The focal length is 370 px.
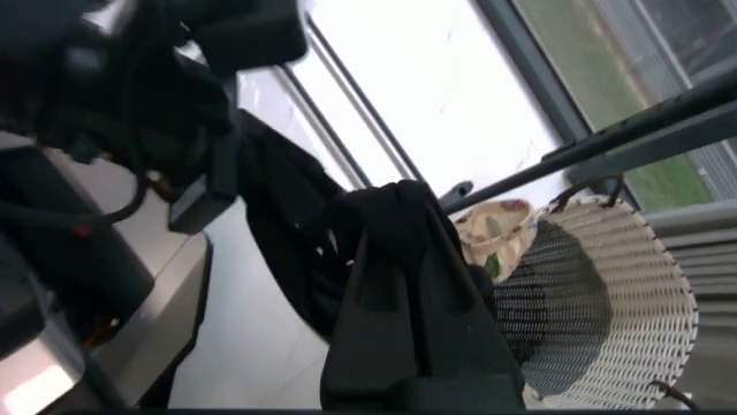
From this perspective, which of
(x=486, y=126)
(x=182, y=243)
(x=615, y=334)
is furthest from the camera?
(x=486, y=126)

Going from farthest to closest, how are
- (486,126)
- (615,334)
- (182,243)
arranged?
1. (486,126)
2. (615,334)
3. (182,243)

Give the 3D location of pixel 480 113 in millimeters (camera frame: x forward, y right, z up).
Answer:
(1228, 377, 311)

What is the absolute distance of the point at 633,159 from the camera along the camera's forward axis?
3.620 feet

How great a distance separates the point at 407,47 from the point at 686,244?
97.1cm

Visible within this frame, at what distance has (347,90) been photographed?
1043 mm

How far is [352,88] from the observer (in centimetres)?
105.2

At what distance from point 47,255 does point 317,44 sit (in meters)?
0.800

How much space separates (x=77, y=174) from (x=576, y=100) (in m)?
1.401

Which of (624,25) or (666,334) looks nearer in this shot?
(666,334)

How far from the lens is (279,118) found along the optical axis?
944 millimetres

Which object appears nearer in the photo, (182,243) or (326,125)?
(182,243)

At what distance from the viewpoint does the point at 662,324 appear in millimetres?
735

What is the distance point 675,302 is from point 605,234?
187mm

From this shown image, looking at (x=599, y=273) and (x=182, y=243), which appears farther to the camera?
(x=599, y=273)

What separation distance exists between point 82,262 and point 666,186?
5.037 feet

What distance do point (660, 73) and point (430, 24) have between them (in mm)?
700

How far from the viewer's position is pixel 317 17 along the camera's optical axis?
106.3 centimetres

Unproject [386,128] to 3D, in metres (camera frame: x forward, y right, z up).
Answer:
(1.060, 0.056, 0.225)

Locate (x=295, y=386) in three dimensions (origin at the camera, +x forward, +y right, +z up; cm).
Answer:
(81.5, -15.6, -39.3)

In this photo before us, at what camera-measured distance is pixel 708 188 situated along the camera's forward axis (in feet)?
3.619

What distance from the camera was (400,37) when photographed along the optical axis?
46.10 inches

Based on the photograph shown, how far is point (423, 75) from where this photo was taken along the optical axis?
1.170m
